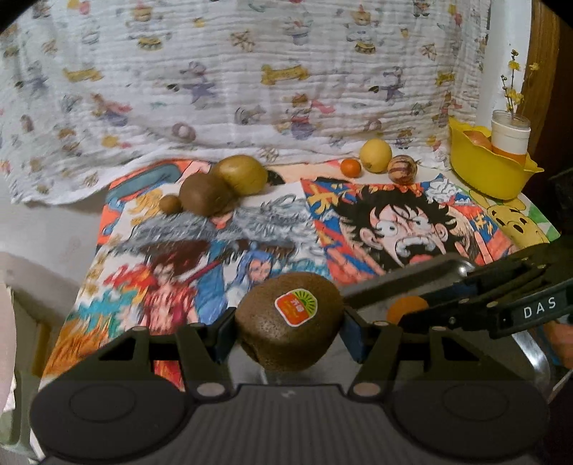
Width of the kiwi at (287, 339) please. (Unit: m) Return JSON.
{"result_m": 0.050}
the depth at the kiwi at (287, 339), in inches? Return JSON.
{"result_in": 4.7}
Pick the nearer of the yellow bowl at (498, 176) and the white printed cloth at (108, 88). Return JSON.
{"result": "white printed cloth"}
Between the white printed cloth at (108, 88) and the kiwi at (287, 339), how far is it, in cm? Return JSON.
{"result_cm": 41.7}
